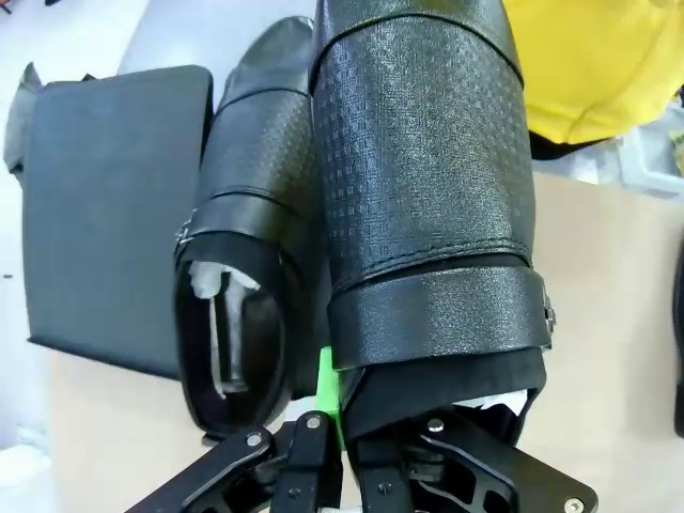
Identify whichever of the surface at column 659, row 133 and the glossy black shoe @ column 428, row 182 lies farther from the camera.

the surface at column 659, row 133

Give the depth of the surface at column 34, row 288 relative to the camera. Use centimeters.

~29.9 centimeters

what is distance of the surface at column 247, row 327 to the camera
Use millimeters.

~247 millimeters

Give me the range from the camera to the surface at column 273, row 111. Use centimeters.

~21.3 centimeters

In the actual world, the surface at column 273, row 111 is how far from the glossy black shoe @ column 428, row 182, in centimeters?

~14.7 centimeters

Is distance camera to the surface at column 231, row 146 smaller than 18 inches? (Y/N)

Y

